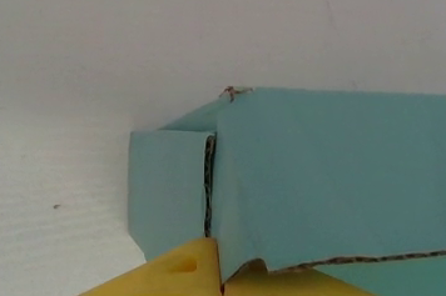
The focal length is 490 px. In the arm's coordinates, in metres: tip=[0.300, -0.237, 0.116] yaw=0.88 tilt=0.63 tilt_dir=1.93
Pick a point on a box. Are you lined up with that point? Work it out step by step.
Box: at (400, 171)
Where the gripper would land if lowered straight down: (149, 200)
Error right in the image ~ 0.025 m
Error up in the image ~ 0.018 m
Image right, in the arm's axes = (cos(yaw), sin(yaw)) = (cos(0.88), sin(0.88)) = (0.637, 0.771)
Image up, in the arm's axes = (-sin(yaw), cos(yaw)) = (-0.771, 0.637)
Move = error right * image right + error up * image up = 0.025 * (0.637, 0.771) + 0.018 * (-0.771, 0.637) = (0.002, 0.031) m
Goal = tip + move = (0.300, -0.237) + (0.002, 0.031) = (0.302, -0.206) m
Distance to move = sqrt(0.002**2 + 0.031**2) = 0.031 m
Lined up (within 0.02 m)? 0.031 >= 0.02, so no
